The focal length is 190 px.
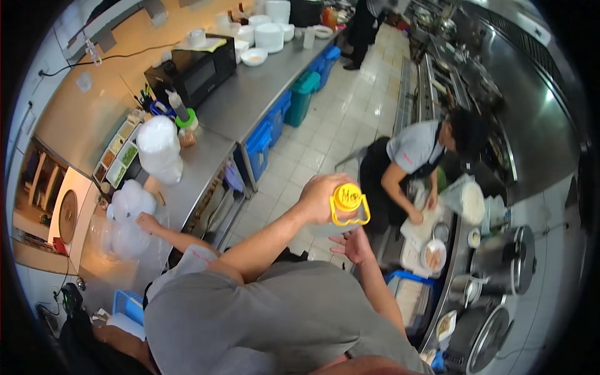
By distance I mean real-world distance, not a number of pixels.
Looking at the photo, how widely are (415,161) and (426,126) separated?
0.189 metres

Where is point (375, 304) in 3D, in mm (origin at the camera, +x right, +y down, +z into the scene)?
(203, 326, 430)

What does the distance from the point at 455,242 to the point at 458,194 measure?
1.072ft

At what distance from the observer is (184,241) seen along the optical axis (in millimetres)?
526

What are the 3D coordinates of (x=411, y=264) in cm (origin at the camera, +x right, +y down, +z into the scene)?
(67.4, 47.8, 96.9)

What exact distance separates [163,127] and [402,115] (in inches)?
116.02

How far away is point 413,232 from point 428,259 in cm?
20.1

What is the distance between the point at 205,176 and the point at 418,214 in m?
1.117

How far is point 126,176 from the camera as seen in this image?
67.5cm

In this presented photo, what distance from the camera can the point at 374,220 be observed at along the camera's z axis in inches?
55.76

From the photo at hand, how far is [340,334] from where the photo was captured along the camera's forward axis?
0.581ft

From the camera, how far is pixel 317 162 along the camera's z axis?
6.343 feet

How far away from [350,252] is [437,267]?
78.0 cm

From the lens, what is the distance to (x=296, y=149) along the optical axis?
1.939 meters

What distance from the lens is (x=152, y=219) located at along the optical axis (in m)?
0.509

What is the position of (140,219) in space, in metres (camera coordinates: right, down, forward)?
(-0.591, 0.120, 0.514)

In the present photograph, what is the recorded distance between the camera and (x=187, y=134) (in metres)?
0.763

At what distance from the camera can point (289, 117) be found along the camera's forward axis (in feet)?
5.825
